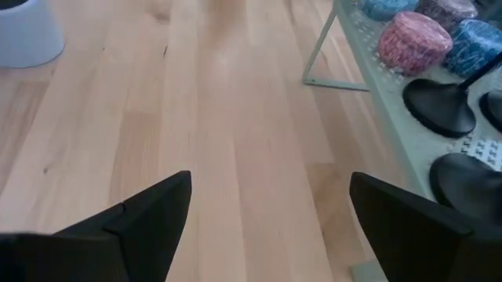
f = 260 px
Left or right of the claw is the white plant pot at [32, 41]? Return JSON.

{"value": "left"}

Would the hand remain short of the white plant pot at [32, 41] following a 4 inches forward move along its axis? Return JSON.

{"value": true}

